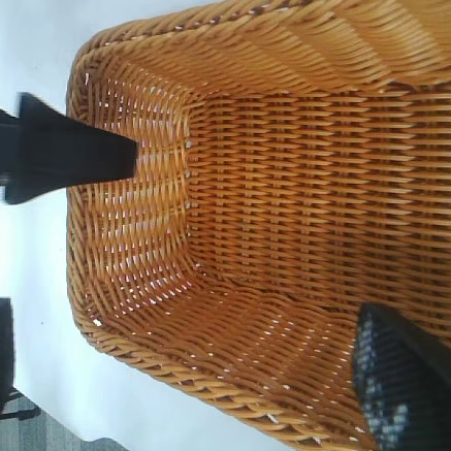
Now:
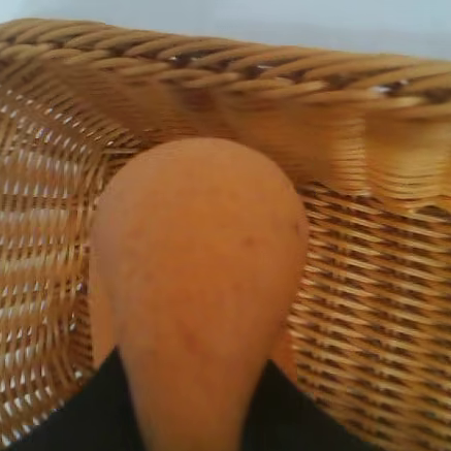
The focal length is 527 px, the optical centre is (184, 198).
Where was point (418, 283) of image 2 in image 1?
[397, 142]
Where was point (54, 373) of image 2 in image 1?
[180, 265]
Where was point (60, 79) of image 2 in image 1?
[131, 63]
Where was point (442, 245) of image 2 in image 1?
[409, 110]
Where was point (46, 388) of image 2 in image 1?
[177, 274]
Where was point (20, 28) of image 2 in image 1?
[99, 37]
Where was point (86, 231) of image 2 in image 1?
[183, 167]
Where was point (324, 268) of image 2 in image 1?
[334, 150]
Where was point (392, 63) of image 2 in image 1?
out of view
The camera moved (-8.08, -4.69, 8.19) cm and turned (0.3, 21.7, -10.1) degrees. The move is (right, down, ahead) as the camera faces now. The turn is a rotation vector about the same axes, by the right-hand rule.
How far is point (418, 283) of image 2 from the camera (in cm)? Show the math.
Same point in image 1: (397, 142)
Lens distortion: small
Corrected for the turn = (397, 142) rotated by (-0.3, -21.7, 10.1) degrees = (193, 167)
Disparity in x = 193 - 418 = -225 px
Pixels from centre = 193 - 184 = 9 px
Depth = (focal length · move right - pixels from centre · move ahead) / disparity = (527 · (-8.08) - 9 · 8.19) / (-225) = (-4258.16 - 73.71) / (-225) = -4331.87 / (-225) = 19.3 cm
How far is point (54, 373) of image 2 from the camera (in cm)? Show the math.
Same point in image 1: (180, 265)
Lens distortion: small
Corrected for the turn = (180, 265) rotated by (-0.3, -21.7, 10.1) degrees = (-43, 253)
Disparity in y = 253 - 373 = -120 px
Pixels from centre = 253 - 198 = 55 px
Depth = (focal length · move down - pixels from centre · move ahead) / disparity = (527 · (-4.69) - 55 · 8.19) / (-120) = (-2471.63 - 450.45) / (-120) = -2922.08 / (-120) = 24.4 cm
